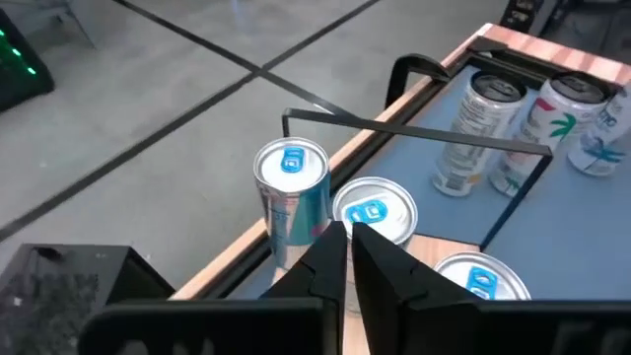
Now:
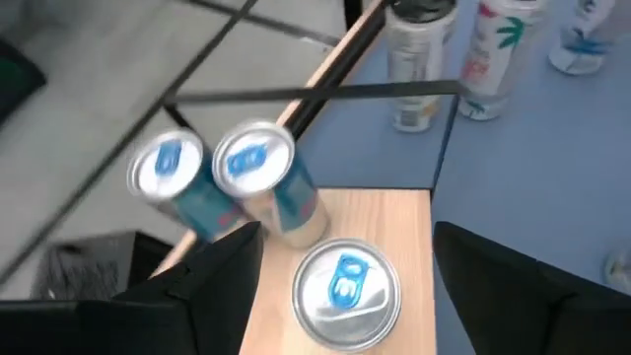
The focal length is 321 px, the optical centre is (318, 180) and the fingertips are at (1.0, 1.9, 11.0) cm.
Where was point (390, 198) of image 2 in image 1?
[442, 246]
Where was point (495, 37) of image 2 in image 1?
[548, 127]
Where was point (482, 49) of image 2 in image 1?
[533, 135]
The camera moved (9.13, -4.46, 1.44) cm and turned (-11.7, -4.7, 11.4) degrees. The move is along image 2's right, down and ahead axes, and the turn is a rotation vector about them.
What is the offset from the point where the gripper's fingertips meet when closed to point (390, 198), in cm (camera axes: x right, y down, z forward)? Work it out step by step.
In image 1: (442, 246)
Lens distortion: small
Corrected for the turn = (442, 246) rotated by (11.7, 4.7, -11.4) degrees = (476, 152)
Shift in x = 476 − 390 = 86 px
Pixels from centre = 476 − 318 = 158 px
Depth = (focal length × move right − pixels from centre × move ahead) / shift = (321 × 9.13 − 158 × 1.44) / 86 = (2930.73 − 227.52) / 86 = 2703.21 / 86 = 31.4 cm
Right of the camera = (x − centre x) × depth / focal length = (390 − 318) × 31.4 / 321 = 7.0 cm
Down from the camera = (y − centre y) × depth / focal length = (198 − 180) × 31.4 / 321 = 1.8 cm
Offset = (right, down, depth) − fingertips = (7.0, 1.8, 31.4) − (1.0, 1.9, 11.0) = (6.0, -0.1, 20.4) cm
Between the fingers? no
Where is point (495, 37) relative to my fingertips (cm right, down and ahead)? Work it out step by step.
In image 1: (548, 127)
Lens distortion: small
Corrected for the turn = (548, 127) rotated by (11.7, 4.7, -11.4) degrees = (586, -5)
Shift in x = 586 − 495 = 91 px
Pixels from centre = 586 − 318 = 268 px
Depth = (focal length × move right − pixels from centre × move ahead) / shift = (321 × 9.13 − 268 × 1.44) / 91 = (2930.73 − 385.92) / 91 = 2544.81 / 91 = 28.0 cm
Right of the camera ≈ 15.7 cm
Down from the camera ≈ -12.6 cm
Offset = (right, down, depth) − fingertips = (15.7, -12.6, 28.0) − (1.0, 1.9, 11.0) = (14.7, -14.5, 17.0) cm
Between the fingers? no
